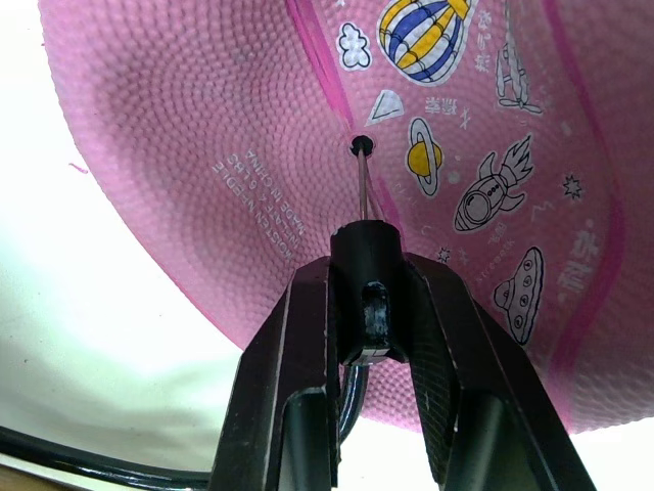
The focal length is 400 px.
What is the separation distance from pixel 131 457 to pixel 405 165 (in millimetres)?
160

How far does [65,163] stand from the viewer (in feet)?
0.442

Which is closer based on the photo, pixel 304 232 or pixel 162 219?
pixel 162 219

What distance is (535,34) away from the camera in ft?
0.233

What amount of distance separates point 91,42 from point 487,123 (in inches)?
3.24

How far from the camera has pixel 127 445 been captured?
16.3 cm

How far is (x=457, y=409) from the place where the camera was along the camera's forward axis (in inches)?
2.38

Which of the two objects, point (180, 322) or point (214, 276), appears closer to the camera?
point (214, 276)

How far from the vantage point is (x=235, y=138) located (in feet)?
0.304

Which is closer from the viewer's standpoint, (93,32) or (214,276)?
(93,32)

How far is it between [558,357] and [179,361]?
0.140 m

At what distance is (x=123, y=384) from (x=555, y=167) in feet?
0.544

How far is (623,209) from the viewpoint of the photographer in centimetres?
6.6

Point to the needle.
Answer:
(362, 184)

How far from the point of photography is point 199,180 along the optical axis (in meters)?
0.087

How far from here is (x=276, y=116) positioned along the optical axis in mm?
100

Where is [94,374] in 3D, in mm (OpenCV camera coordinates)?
(-91, 51, 154)

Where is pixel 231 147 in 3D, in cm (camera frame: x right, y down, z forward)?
(-2.2, -2.2, 9.2)
